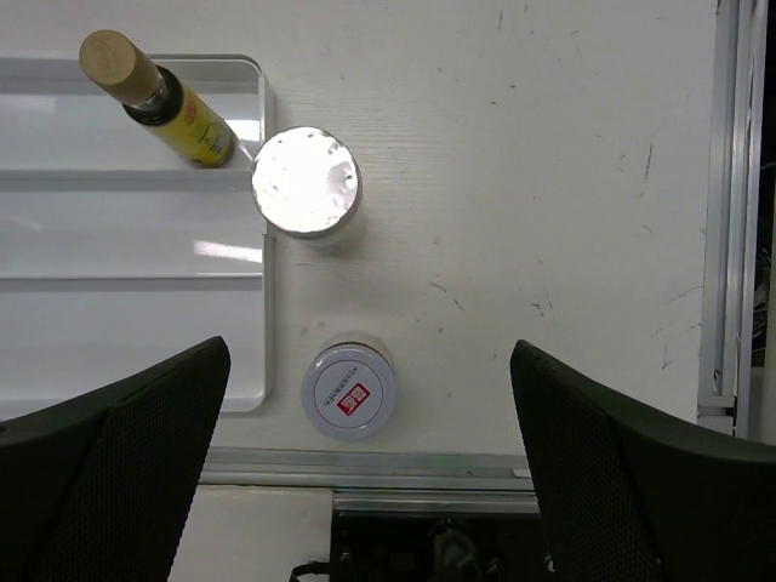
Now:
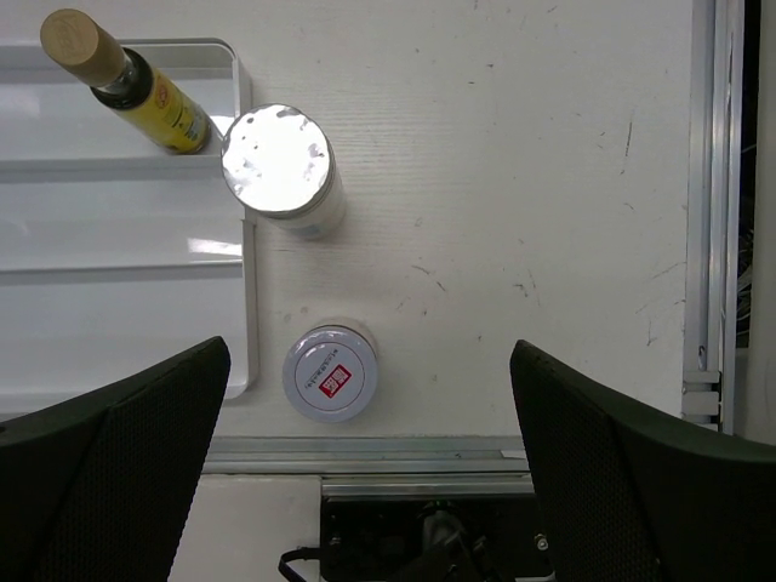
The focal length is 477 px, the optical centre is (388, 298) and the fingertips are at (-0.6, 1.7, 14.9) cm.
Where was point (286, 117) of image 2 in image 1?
[316, 139]
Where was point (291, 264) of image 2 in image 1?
[309, 278]
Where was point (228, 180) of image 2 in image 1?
[257, 200]
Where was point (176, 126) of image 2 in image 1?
[202, 141]
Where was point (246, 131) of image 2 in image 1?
[276, 152]
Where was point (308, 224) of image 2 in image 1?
[331, 243]
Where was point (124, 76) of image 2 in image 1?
[156, 94]
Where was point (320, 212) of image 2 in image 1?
[344, 232]
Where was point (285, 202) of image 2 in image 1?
[312, 223]
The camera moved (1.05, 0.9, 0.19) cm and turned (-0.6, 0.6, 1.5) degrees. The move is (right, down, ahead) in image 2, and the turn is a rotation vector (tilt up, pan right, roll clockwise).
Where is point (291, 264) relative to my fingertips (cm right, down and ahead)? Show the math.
In image 1: (309, 278)
Lens distortion: small, but there's too little parallax to triangulate reliably
Depth by eye: about 39.3 cm
Right of the camera = (x - centre x) * depth / focal length = (291 - 388) * 39.3 / 477 = -8.0 cm
Down from the camera = (y - centre y) * depth / focal length = (264 - 298) * 39.3 / 477 = -2.8 cm
From the fingertips = (right, down, depth) - fingertips = (-8.0, -2.8, 39.3) - (-0.6, 1.7, 14.9) = (-7.4, -4.5, 24.4) cm
Between the fingers? no
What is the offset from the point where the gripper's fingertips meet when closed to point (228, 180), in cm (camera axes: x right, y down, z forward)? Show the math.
In image 1: (257, 200)
Lens distortion: small
Without the rotation = (257, 200) rotated by (0.6, -0.6, -1.5) degrees = (249, 198)
Shift in x = 249 - 228 = 21 px
Pixels from centre = 249 - 388 = -139 px
Depth = (focal length * move right - pixels from centre * move ahead) / shift = (477 * 1.05 - (-139) * 0.19) / 21 = (500.85 - (-26.41)) / 21 = 527.26 / 21 = 25.1 cm
Right of the camera = (x - centre x) * depth / focal length = (228 - 388) * 25.1 / 477 = -8.4 cm
Down from the camera = (y - centre y) * depth / focal length = (180 - 298) * 25.1 / 477 = -6.2 cm
From the fingertips = (right, down, depth) - fingertips = (-8.4, -6.2, 25.1) - (-0.6, 1.7, 14.9) = (-7.8, -7.9, 10.2) cm
Between the fingers? no
